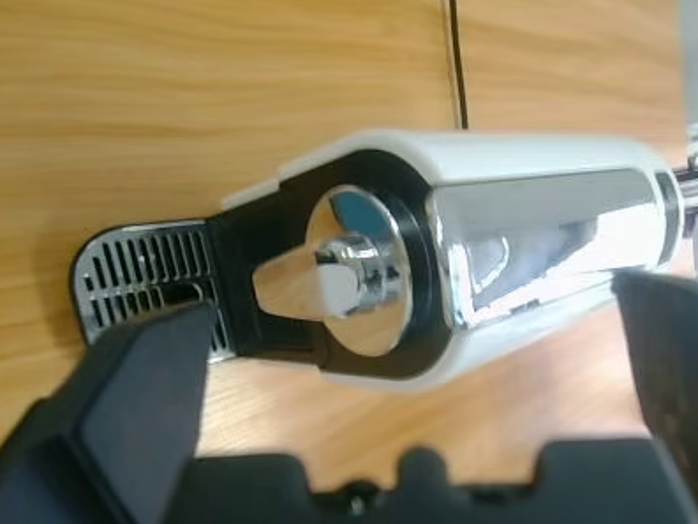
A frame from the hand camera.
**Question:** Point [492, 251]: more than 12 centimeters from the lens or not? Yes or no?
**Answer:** Yes

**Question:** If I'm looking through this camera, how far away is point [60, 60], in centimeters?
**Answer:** 31 centimeters

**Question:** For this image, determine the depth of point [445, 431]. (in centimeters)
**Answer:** 47 centimeters

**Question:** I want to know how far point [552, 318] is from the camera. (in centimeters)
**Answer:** 21 centimeters

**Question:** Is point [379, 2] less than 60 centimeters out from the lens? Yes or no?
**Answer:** Yes

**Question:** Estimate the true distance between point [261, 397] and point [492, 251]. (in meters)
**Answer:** 0.23 meters

